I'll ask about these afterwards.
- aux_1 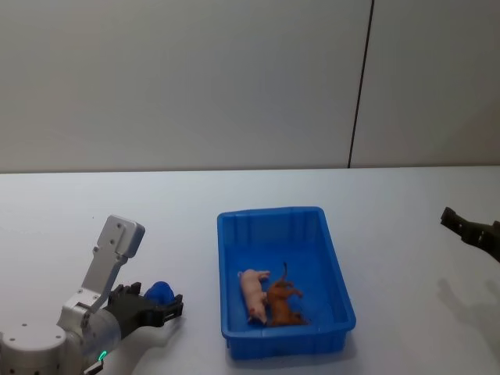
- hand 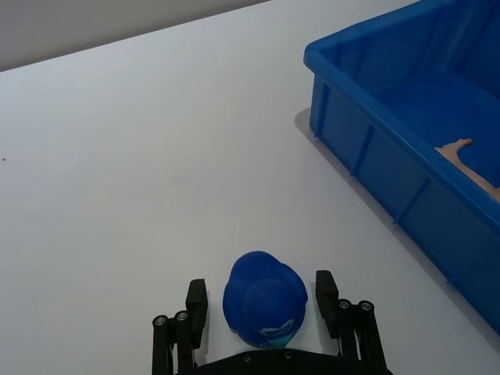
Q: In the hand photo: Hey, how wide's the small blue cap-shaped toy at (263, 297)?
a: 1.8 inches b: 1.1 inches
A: a
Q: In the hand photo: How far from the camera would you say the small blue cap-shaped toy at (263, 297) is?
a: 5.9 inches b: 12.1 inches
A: a
